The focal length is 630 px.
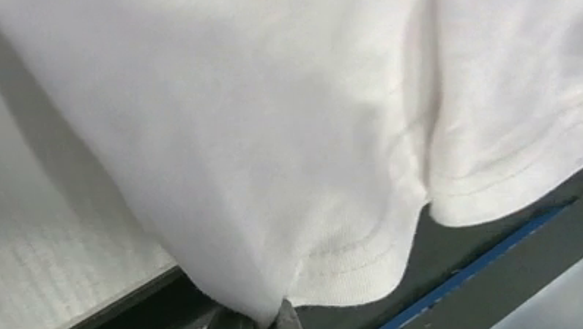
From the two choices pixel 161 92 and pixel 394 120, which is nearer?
pixel 161 92

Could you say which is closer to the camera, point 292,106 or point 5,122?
point 5,122

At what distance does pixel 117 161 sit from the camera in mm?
120

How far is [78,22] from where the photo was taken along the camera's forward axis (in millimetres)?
107

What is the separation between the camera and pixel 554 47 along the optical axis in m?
0.174

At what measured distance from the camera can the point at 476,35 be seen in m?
0.160

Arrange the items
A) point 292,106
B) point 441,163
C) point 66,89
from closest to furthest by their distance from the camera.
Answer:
point 66,89
point 292,106
point 441,163

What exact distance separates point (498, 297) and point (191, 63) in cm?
19.6

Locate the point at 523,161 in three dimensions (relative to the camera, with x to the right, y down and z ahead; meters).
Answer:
(0.064, 0.000, 0.180)

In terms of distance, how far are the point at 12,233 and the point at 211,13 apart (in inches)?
2.29

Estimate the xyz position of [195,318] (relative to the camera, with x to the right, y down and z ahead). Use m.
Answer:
(-0.026, 0.042, 0.168)

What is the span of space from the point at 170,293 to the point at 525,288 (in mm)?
185

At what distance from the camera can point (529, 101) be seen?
6.89 inches

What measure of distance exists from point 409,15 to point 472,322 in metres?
0.160

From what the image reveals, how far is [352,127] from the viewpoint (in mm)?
156

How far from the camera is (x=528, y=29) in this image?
0.168m

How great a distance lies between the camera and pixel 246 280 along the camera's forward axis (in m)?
0.136

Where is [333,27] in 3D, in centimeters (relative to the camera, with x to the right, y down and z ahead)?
(0.9, -3.0, 14.2)

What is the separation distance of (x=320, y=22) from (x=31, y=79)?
0.201 ft

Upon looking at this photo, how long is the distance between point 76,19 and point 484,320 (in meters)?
0.227

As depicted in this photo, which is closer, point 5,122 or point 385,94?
point 5,122

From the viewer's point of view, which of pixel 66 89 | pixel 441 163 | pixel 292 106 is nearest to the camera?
pixel 66 89

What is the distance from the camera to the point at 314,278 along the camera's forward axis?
16.0cm
